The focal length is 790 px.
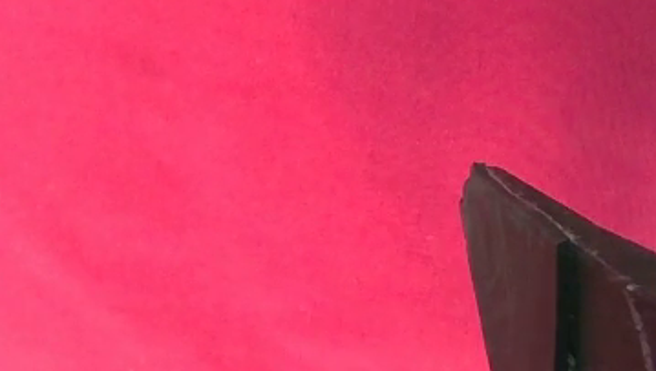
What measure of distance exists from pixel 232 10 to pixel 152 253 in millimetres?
85

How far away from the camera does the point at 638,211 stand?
0.207 meters

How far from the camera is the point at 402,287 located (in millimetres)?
232

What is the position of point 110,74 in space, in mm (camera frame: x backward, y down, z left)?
(-242, -35, 69)

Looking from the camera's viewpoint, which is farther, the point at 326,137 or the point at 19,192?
the point at 19,192

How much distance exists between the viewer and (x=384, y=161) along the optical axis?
0.223 metres

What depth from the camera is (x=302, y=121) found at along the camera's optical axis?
227mm

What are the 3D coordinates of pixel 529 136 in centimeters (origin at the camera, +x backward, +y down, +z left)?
(-20.9, -1.3, -5.1)

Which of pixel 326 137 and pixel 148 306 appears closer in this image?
pixel 326 137

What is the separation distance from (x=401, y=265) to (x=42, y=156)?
0.125m

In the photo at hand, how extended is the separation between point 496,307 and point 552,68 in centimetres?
9.0

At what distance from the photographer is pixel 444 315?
23.0cm

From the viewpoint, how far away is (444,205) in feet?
0.725

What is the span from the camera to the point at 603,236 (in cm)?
11.1

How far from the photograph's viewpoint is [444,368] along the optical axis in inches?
9.26

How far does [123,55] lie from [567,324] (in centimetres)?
17.5

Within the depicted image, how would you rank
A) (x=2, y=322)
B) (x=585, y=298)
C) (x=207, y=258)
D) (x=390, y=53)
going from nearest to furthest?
(x=585, y=298)
(x=390, y=53)
(x=207, y=258)
(x=2, y=322)

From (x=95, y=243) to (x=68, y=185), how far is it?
22 mm

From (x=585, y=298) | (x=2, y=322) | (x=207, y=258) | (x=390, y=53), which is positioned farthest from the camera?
(x=2, y=322)

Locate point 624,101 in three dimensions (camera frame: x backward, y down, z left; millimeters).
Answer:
(-200, -21, -72)

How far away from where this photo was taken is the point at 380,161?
223 mm

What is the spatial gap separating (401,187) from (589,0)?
6.9cm
